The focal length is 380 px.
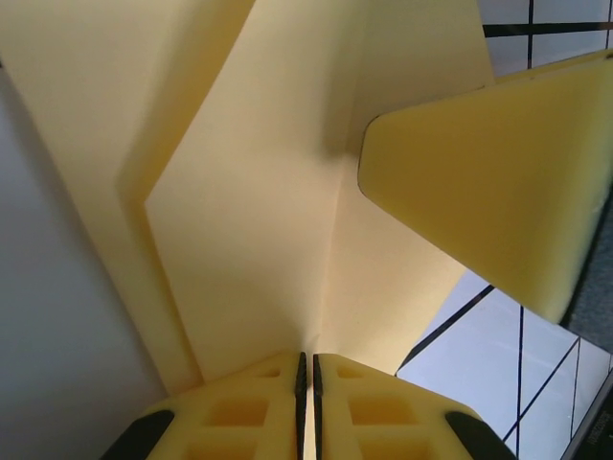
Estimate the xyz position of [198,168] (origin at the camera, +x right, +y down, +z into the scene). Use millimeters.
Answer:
(-20, -12, 71)

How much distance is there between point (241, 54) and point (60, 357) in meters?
0.06

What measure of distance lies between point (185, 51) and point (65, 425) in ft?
0.22

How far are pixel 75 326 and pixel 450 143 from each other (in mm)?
68

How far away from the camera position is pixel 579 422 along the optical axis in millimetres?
313

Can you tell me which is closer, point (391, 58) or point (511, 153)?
point (511, 153)

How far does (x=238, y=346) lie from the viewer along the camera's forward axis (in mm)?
83

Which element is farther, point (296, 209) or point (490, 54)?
point (490, 54)

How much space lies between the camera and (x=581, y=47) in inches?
7.28

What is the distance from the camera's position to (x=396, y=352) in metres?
0.12

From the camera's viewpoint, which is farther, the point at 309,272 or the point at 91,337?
the point at 309,272

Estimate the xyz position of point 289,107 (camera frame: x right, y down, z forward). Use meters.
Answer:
(-0.003, -0.027, 0.081)

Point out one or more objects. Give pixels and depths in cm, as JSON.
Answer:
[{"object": "paper", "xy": [249, 211], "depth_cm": 7.9}]

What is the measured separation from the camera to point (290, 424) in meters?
0.06

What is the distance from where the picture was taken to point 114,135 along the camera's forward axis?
62 millimetres

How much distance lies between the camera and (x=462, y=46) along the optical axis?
0.391 feet

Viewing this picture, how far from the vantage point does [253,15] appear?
0.236ft

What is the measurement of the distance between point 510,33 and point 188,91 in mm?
129
